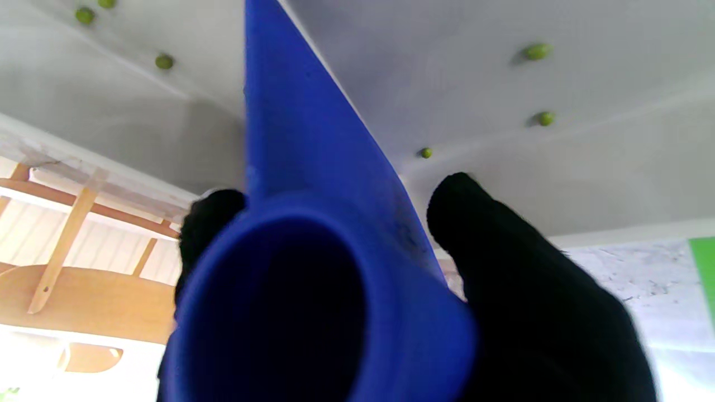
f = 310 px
The distance from the camera to the point at (x=58, y=28) is 10.8 cm.
Comparing how far the point at (x=554, y=222) and the point at (x=376, y=62) are from the camera, the nearer is the point at (x=376, y=62).
In this image, the depth of the point at (x=25, y=186) is roughly 26.4 cm.
The point at (x=346, y=75) sits 10.9 cm from the camera.
The distance between the lens and the point at (x=476, y=98) is 10.9 cm.
